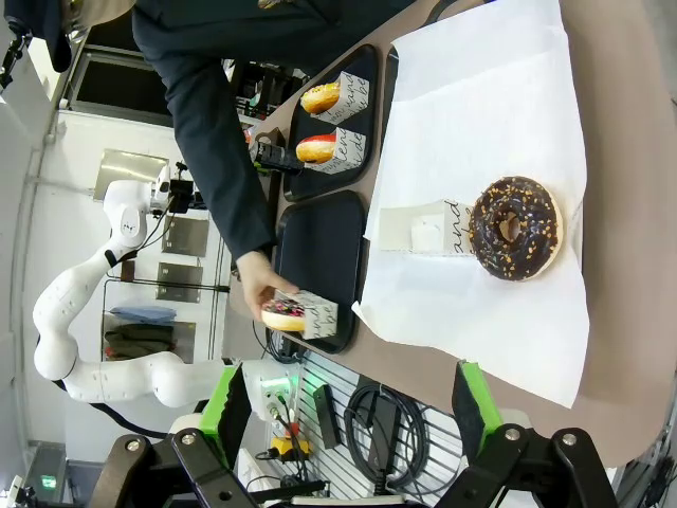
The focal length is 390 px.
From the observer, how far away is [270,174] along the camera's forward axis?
839 millimetres

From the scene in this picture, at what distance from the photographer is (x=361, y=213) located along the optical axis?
55.1 centimetres

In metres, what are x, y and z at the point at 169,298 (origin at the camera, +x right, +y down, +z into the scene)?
(-1.567, 0.315, 3.484)

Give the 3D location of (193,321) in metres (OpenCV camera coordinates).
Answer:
(-1.371, 0.540, 3.599)

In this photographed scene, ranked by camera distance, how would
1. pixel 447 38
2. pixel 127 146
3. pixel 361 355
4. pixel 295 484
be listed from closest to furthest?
pixel 447 38 → pixel 361 355 → pixel 295 484 → pixel 127 146

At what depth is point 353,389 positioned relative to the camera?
735mm

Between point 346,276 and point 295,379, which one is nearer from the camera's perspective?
point 346,276

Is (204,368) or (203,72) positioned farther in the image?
(204,368)

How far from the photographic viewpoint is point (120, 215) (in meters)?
0.845

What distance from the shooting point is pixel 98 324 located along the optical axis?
3170 mm

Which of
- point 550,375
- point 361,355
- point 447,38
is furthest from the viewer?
point 361,355

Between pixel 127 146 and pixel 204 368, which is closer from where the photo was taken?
pixel 204 368

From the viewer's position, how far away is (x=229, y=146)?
626mm

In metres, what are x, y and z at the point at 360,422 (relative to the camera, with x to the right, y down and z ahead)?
(0.053, 0.302, 0.703)

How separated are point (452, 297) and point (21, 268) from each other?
12.007 ft

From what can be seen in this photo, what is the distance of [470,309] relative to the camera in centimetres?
36.7

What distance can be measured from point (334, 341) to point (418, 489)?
0.296 meters

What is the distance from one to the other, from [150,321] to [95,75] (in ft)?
8.211

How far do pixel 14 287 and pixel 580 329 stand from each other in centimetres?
375.8

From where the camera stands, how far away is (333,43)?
627 millimetres

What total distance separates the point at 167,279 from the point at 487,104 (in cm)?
356.1

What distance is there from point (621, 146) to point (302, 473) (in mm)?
915

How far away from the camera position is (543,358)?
287 mm
